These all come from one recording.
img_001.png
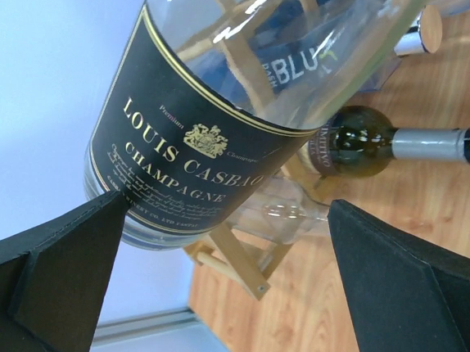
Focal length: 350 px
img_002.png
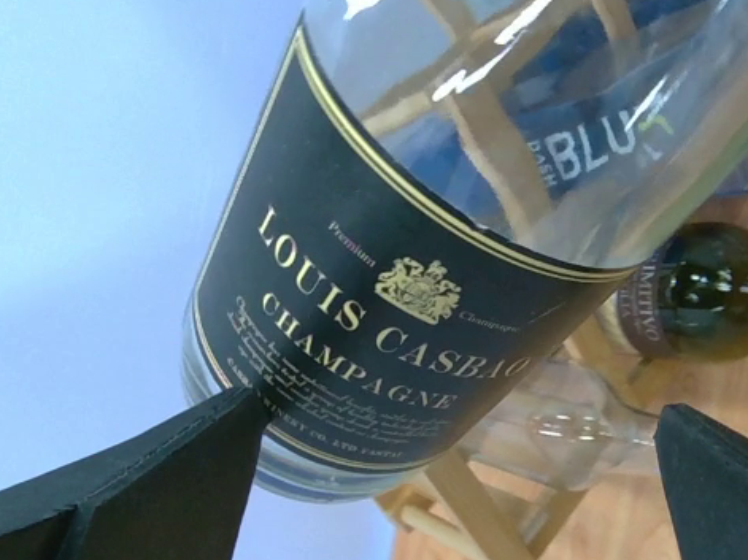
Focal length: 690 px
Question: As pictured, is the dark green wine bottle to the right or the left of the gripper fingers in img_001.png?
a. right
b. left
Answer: a

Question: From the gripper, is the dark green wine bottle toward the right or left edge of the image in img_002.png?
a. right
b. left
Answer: a

